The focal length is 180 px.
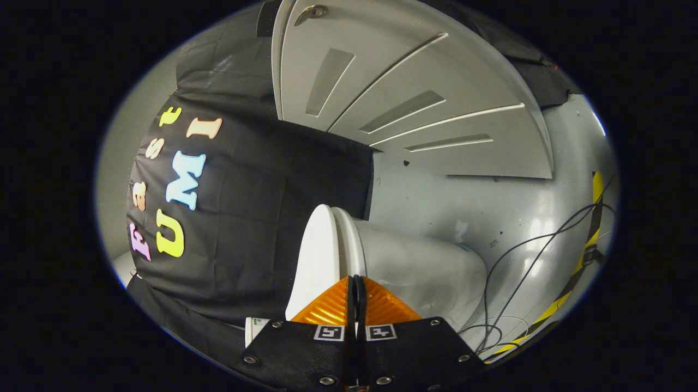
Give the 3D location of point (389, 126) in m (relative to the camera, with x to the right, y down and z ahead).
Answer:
(0.060, -0.153, 0.281)

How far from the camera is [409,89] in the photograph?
6.01 inches

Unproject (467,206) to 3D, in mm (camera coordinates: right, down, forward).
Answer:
(324, 12, 444)

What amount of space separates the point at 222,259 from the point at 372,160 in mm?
1217

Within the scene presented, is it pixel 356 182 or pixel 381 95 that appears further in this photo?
pixel 356 182

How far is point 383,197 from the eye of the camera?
88.8 centimetres

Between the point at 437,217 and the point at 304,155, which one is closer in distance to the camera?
the point at 437,217

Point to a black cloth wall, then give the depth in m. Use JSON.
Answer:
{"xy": [246, 218], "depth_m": 0.873}

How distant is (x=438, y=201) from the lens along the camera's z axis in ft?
1.825

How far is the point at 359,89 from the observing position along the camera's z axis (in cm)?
18.2

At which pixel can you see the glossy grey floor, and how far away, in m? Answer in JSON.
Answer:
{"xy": [463, 201], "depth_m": 0.459}

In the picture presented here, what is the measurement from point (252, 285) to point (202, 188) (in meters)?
0.739

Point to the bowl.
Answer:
(425, 267)

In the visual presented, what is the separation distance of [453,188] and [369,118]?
1.235ft

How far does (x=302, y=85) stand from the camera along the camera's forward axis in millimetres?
193

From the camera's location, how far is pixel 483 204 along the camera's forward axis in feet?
1.282

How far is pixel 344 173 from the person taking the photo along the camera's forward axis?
1105 millimetres

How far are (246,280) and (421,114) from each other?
1.196 meters

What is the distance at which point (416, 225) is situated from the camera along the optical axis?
64.3 centimetres

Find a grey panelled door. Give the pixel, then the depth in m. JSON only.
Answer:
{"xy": [414, 103], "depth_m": 0.181}

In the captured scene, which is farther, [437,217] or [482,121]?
[437,217]
